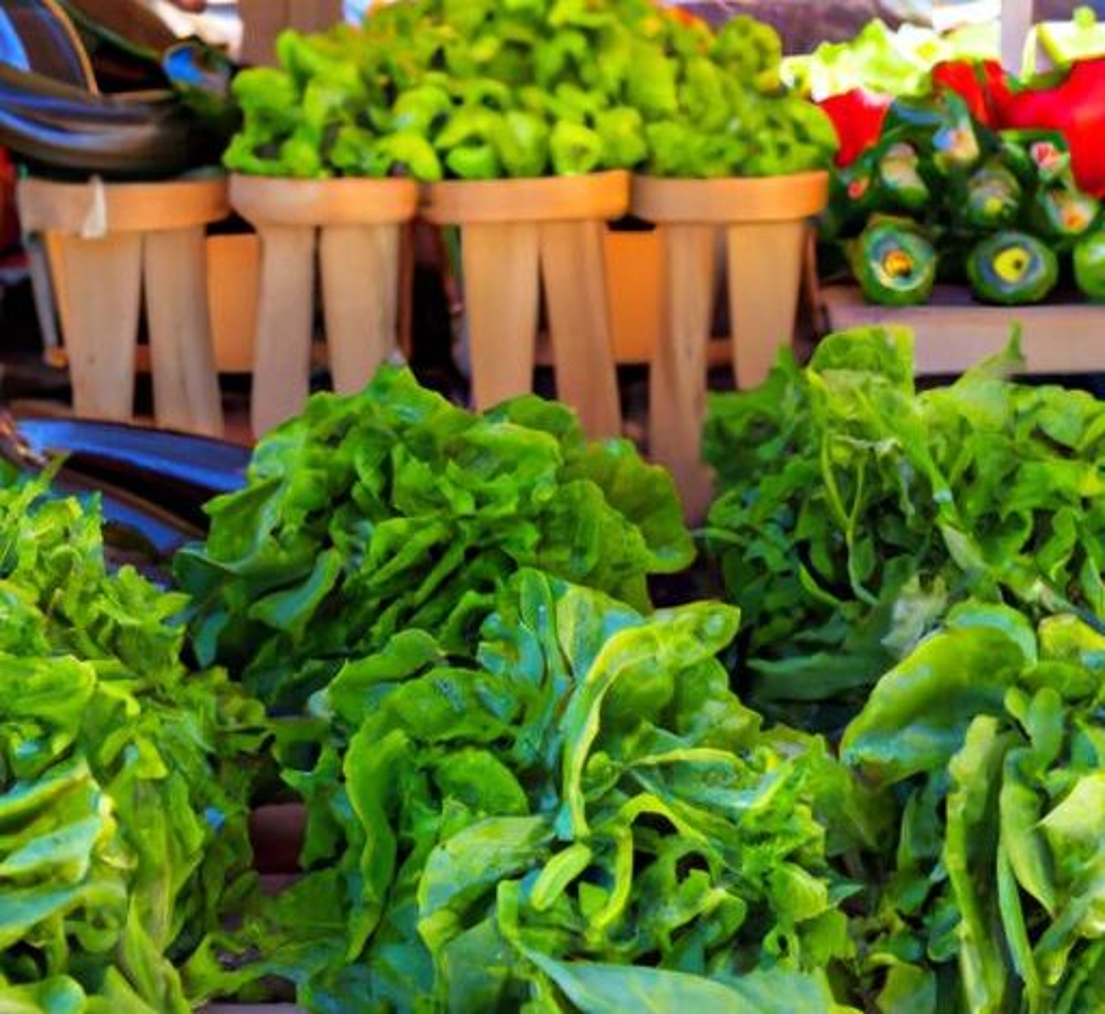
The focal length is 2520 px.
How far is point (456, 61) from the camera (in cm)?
161.9
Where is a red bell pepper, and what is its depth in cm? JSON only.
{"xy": [855, 121], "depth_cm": 202.1}
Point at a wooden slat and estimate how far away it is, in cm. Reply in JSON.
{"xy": [683, 361], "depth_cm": 161.3}
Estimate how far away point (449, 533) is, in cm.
125.4
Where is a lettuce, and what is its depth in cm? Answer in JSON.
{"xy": [413, 531], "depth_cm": 124.9}
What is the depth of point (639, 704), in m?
1.112
